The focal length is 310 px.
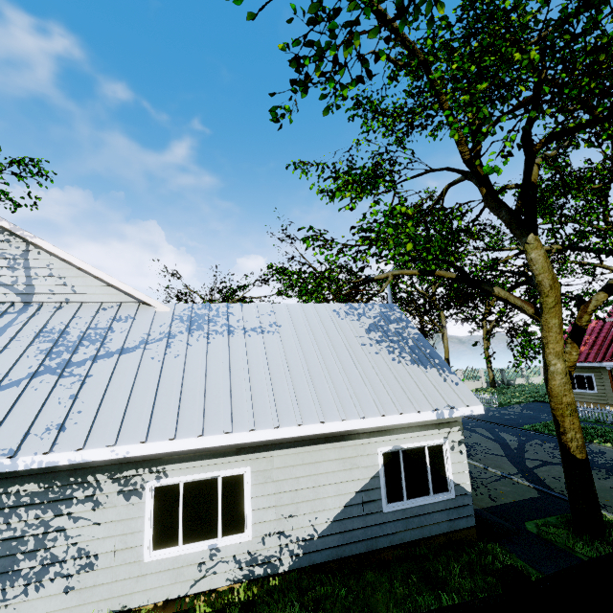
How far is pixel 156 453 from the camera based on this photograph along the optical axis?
6.10m

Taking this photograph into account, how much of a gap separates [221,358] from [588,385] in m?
28.3

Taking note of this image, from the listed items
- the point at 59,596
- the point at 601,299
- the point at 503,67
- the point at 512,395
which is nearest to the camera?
the point at 59,596

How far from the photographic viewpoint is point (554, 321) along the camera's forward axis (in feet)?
26.4

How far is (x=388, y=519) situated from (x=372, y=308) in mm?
6287

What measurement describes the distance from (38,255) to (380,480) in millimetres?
11045

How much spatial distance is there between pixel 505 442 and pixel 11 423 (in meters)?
19.7

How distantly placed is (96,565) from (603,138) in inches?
522

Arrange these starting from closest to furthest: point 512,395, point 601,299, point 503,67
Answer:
point 503,67
point 601,299
point 512,395

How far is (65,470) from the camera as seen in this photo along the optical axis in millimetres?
5676

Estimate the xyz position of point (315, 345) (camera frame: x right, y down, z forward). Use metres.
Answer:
(0.26, 1.11, 8.76)

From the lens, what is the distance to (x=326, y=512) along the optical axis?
6.76 meters

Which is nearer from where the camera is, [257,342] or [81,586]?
[81,586]

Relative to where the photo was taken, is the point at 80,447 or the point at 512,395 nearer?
the point at 80,447

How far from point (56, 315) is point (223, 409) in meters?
5.66

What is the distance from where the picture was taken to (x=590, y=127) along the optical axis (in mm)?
6891

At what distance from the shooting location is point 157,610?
5.67m

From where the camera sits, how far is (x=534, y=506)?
9266mm

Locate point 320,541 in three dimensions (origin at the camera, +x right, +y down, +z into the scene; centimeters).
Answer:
(30, 508, 662)

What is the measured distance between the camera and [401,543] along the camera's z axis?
7.10m

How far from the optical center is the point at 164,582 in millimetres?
5754

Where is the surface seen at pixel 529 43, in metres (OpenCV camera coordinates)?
(5.74, -6.78, 7.90)
